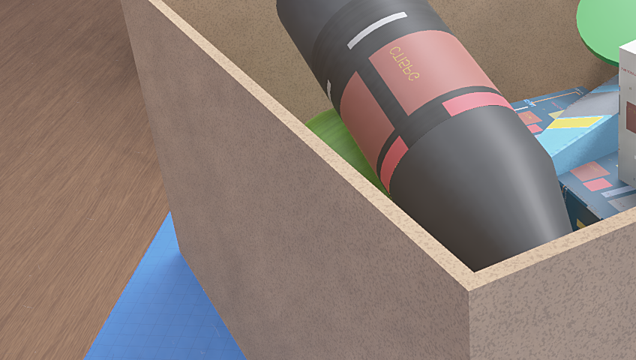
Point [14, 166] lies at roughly 254.9 cm from the camera.
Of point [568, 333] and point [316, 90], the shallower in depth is point [568, 333].
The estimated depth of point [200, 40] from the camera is 30.8 cm.
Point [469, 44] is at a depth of 51.8 cm.
